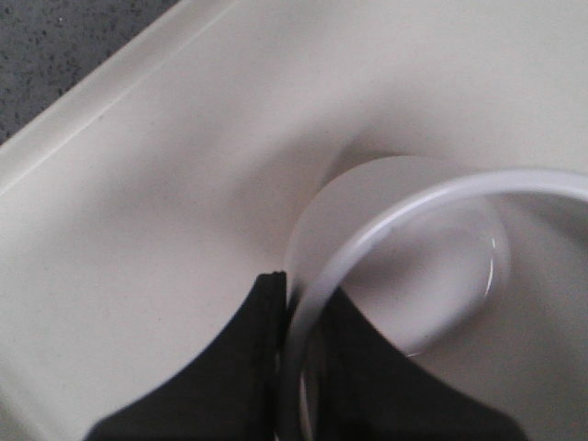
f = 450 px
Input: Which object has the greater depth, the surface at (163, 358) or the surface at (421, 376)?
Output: the surface at (163, 358)
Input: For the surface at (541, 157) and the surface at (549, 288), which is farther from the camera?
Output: the surface at (541, 157)
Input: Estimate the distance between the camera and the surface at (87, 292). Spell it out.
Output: eighteen centimetres
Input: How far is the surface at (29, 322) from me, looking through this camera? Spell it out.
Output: eighteen centimetres
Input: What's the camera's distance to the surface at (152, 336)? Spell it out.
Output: eighteen centimetres
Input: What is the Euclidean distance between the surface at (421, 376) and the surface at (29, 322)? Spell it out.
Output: sixteen centimetres
